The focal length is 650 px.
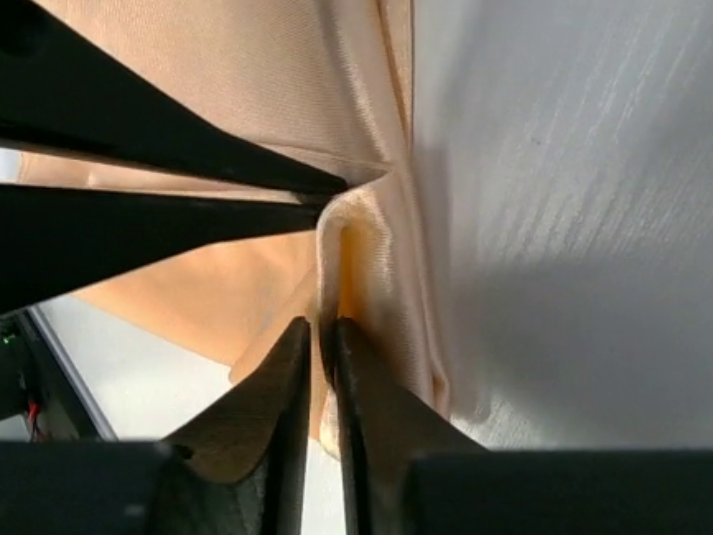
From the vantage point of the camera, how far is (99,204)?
9.0cm

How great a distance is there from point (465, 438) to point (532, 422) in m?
0.051

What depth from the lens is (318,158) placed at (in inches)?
5.67

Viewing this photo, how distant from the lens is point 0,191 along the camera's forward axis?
0.247ft

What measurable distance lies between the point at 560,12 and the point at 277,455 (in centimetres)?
8.0

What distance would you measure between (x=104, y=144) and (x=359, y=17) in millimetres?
63

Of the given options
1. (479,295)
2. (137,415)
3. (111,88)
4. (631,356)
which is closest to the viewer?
(111,88)

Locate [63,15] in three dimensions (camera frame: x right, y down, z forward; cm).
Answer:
(-10.5, -9.0, 22.3)

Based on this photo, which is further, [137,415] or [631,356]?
[137,415]

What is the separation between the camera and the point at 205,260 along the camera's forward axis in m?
0.195

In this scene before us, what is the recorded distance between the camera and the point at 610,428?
0.116 metres

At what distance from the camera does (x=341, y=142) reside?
0.455ft

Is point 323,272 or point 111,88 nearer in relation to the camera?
point 111,88

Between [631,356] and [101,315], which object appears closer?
[631,356]

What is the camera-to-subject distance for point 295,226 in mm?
129

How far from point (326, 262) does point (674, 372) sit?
0.067 meters

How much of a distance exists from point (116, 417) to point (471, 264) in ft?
0.877

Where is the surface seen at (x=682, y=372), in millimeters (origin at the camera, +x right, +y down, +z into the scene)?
(51, 17, 103)

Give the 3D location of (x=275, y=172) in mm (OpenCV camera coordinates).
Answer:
(-15, -18, 121)

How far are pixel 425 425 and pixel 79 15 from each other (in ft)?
0.646

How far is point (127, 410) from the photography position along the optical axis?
319 millimetres

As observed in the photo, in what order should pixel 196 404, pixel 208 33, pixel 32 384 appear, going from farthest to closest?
pixel 32 384, pixel 196 404, pixel 208 33

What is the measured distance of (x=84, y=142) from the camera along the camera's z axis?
0.087 m
